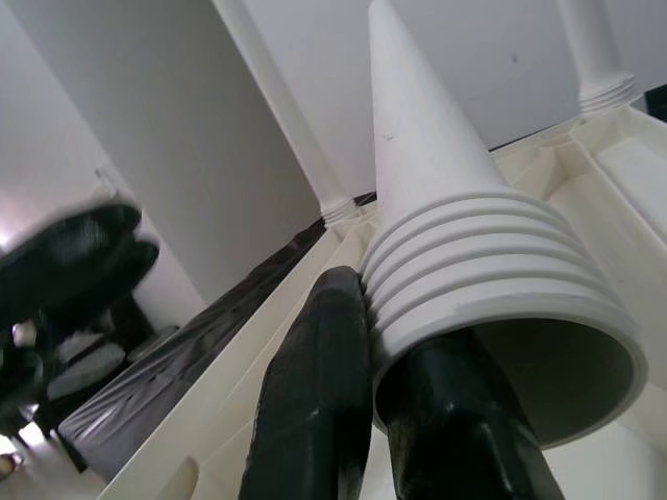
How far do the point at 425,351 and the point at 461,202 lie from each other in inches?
1.04

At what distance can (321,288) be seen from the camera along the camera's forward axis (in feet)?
0.239

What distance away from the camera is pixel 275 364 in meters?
0.063

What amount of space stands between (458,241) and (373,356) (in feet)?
0.075

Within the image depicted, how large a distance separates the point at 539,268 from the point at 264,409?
4.5 centimetres

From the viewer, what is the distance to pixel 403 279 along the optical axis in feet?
0.225

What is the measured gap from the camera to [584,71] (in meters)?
0.417

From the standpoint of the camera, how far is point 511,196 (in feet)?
0.241

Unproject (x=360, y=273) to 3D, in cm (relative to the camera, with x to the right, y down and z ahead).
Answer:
(0.6, 0.6, 8.5)

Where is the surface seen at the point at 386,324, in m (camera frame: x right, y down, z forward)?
(0.009, 0.013, 0.066)

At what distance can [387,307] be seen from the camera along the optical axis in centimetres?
6.8

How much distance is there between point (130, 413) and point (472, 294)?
645 millimetres

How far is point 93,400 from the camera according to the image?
0.667 m

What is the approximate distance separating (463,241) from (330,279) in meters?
0.024

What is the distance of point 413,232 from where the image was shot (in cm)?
7.3

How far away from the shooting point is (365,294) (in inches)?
2.95

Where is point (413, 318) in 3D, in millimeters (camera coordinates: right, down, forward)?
(12, 11, 63)
